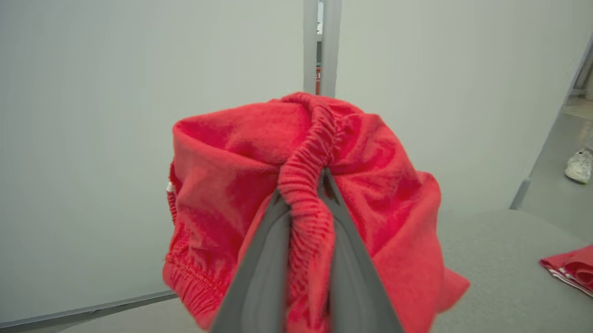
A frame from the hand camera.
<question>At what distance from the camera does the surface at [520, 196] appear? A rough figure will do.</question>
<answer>34 in</answer>
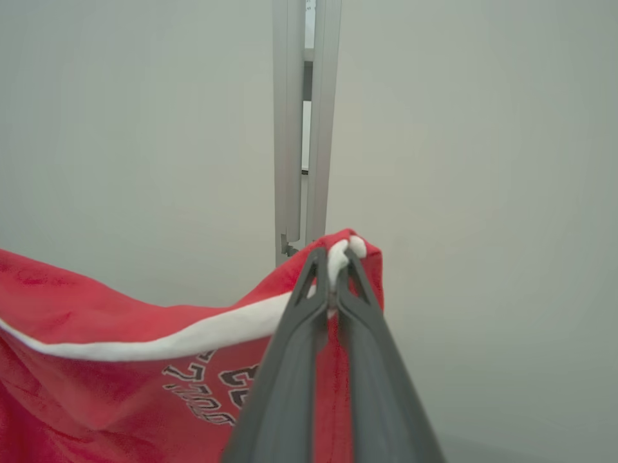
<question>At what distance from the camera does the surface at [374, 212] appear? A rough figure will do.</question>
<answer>18 in</answer>
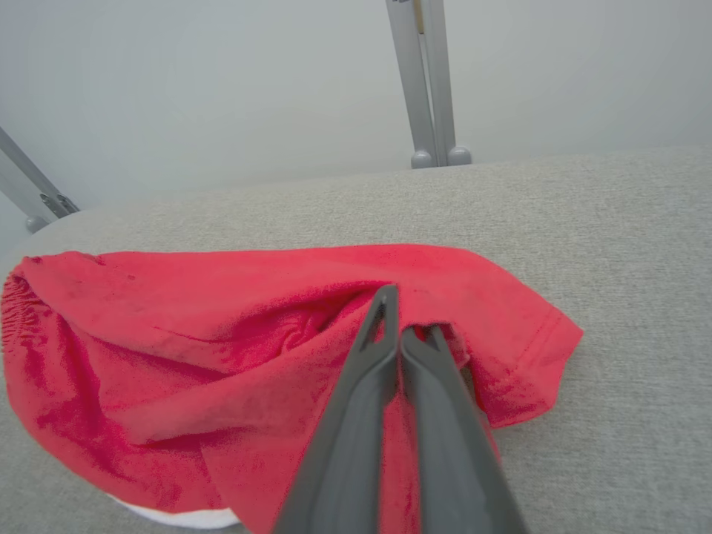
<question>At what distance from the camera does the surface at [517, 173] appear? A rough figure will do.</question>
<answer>13 in</answer>
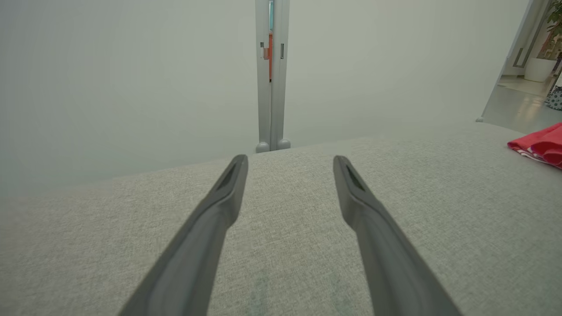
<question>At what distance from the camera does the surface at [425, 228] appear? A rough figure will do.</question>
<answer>7 in</answer>
